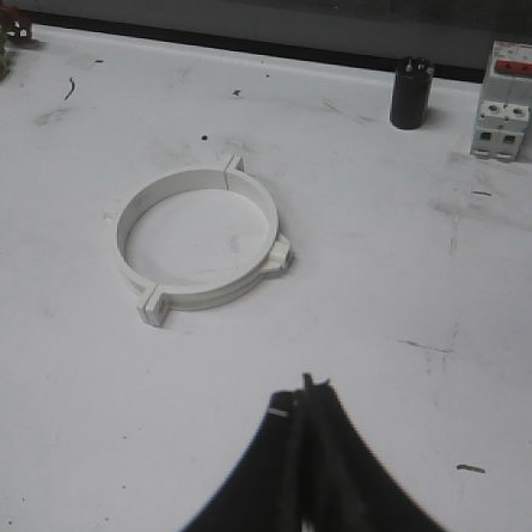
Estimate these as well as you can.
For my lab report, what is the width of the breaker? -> 37 mm
